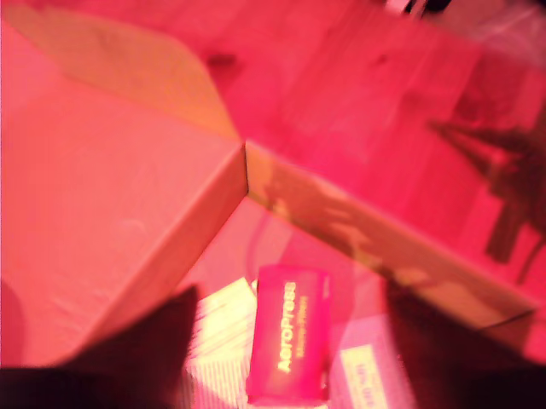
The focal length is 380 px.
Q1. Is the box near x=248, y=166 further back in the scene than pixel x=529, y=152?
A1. No

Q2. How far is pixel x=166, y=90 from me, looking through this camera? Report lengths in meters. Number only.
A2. 0.267

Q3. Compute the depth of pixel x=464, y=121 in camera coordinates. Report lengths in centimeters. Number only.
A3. 35.4

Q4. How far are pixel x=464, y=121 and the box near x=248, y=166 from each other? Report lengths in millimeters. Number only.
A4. 211

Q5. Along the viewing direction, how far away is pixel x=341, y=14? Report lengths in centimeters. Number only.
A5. 41.1

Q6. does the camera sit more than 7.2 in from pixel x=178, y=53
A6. Yes

